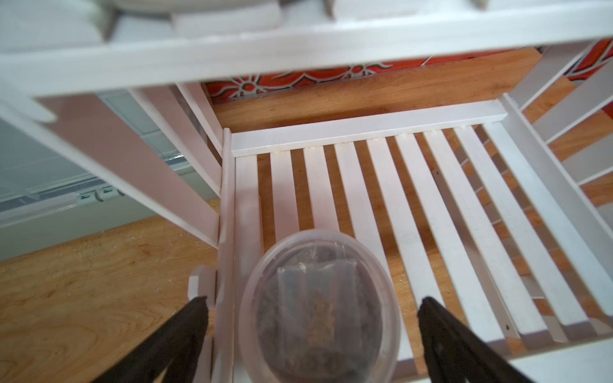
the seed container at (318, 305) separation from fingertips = 0.004 metres
